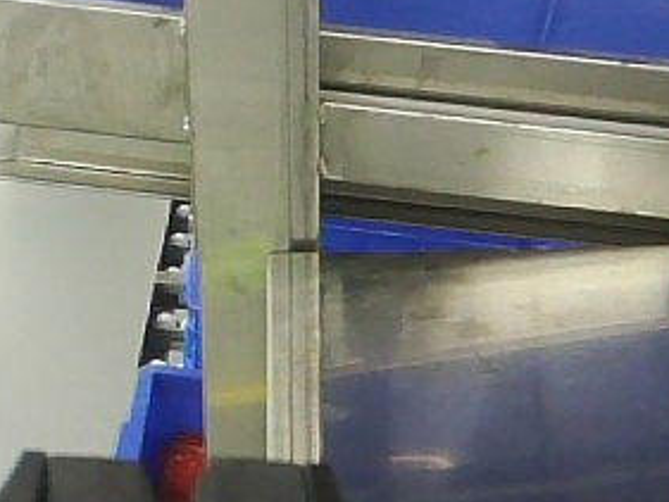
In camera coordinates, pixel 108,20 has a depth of 59 cm.
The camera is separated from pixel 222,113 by 57 cm.
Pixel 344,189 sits 61 cm from the camera.
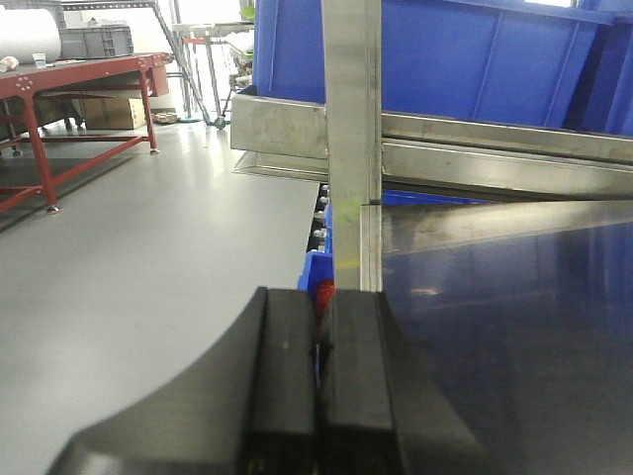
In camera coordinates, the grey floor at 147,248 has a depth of 235 cm.
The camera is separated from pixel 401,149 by 58 cm.
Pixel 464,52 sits 65 cm from the camera.
